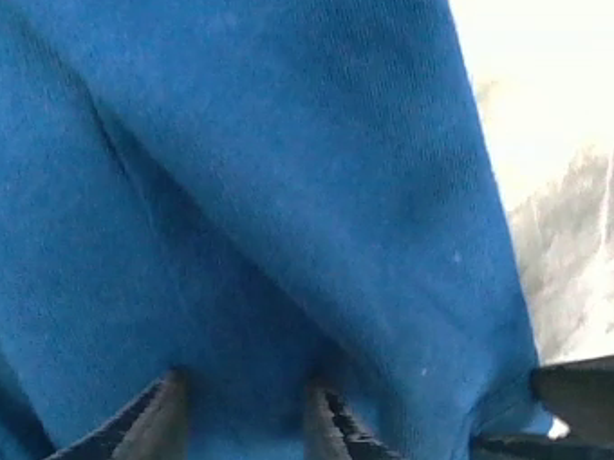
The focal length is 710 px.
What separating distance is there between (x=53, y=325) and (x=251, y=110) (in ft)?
0.18

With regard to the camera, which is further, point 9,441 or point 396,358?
point 396,358

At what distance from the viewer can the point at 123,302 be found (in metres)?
0.13

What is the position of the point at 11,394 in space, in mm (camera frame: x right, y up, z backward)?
(-57, -32, -131)

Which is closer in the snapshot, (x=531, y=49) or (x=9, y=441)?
(x=9, y=441)

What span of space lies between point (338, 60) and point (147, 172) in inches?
1.58

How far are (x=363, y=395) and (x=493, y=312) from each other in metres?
0.04

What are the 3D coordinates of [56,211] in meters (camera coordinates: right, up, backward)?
(-0.044, 0.003, -0.123)

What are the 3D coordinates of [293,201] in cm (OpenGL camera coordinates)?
(-0.3, 0.5, -13.6)

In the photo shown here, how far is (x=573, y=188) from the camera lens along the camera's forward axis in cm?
16.9

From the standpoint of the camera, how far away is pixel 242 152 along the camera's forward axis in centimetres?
13.0

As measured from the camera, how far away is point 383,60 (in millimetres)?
136

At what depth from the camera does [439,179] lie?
0.15 metres

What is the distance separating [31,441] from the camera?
13.3 cm

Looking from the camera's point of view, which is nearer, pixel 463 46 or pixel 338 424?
pixel 338 424

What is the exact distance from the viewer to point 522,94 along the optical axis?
0.16 metres

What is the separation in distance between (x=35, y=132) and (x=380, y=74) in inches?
2.47

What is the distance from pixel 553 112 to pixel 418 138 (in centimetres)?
3.7

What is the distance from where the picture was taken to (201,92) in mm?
124

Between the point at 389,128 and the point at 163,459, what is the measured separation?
75 millimetres

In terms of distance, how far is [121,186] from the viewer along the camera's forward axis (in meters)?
0.13
